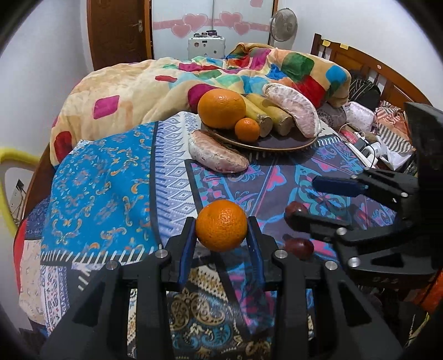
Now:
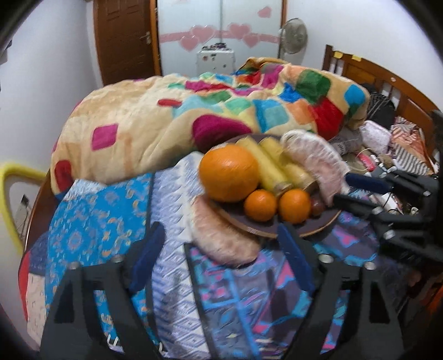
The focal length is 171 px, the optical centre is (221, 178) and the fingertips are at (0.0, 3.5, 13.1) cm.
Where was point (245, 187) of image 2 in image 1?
[235, 113]
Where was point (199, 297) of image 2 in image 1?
[198, 200]
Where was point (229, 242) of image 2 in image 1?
[223, 151]
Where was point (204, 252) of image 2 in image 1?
[202, 164]
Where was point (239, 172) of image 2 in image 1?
[230, 102]
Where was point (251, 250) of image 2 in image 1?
[242, 160]
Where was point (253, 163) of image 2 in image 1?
[240, 99]
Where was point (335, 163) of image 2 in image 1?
[308, 105]
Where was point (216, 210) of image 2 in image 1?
[212, 135]
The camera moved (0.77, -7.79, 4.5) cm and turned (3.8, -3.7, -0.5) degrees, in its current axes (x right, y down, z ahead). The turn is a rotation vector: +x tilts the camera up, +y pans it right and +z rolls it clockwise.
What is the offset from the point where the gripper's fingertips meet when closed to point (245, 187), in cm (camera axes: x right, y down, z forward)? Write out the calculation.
Match in image 1: (235, 113)
Lens distortion: small
Corrected for the turn = (235, 113) rotated by (-3.8, 3.7, 0.5) degrees = (246, 125)
Shift in y = 125 - 187 = -62 px
Pixels from centre = 125 - 178 = -53 px
Depth = (focal length * move down - pixels from centre * move ahead) / shift = (171 * (-7.79) - (-53) * 4.5) / (-62) = (-1332.09 - (-238.5)) / (-62) = -1093.59 / (-62) = 17.6 cm
Right of the camera = (x - centre x) * depth / focal length = (245 - 221) * 17.6 / 171 = 2.5 cm
Down from the camera = (y - centre y) * depth / focal length = (187 - 178) * 17.6 / 171 = 0.9 cm
From the fingertips = (right, down, depth) - fingertips = (2.5, 0.9, 17.6) - (0.0, 3.5, 13.1) = (2.5, -2.6, 4.5) cm
Is that point where the fingertips would close? no
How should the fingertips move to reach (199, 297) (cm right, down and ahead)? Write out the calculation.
Match in image 1: (198, 200)
Lens distortion: too large to triangulate
Depth ≈ 12.9 cm
Right of the camera ≈ -2.1 cm
Down from the camera ≈ 11.1 cm
From the fingertips = (right, down, depth) - fingertips = (-2.1, 11.1, 12.9) - (0.0, 3.5, 13.1) = (-2.1, 7.6, -0.2) cm
Is that point where the fingertips would close? no
